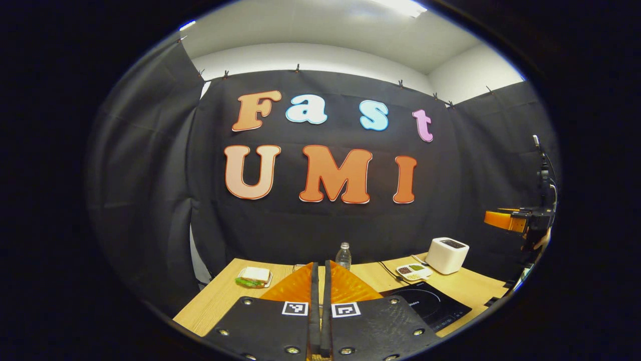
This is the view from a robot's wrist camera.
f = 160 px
Which lies at a shorter distance from the camera: the sandwich dish @ (254, 276) or the spot at (374, 257)?
A) the spot at (374, 257)
B) the sandwich dish @ (254, 276)
B)
Which lies at a shorter distance from the camera: the spot at (328, 86) or the small bean tray @ (413, 271)?
A) the small bean tray @ (413, 271)
B) the spot at (328, 86)
A)
Which lies at a shorter distance from the camera: the spot at (318, 177) or the spot at (344, 299)?
A) the spot at (318, 177)
B) the spot at (344, 299)
B)
Can you measure the sandwich dish @ (254, 276) to the small bean tray @ (413, 271)?
A) 69.1 cm
B) 123.0 cm
A)
What is the distance between the camera and the spot at (346, 190)?
A) 35.1 cm
B) 52.9 cm
C) 79.6 cm
C)
Depth reading at the spot at (206, 181)?
A) 76.9 cm
B) 23.1 cm
C) 42.1 cm
D) 12.7 cm
A)
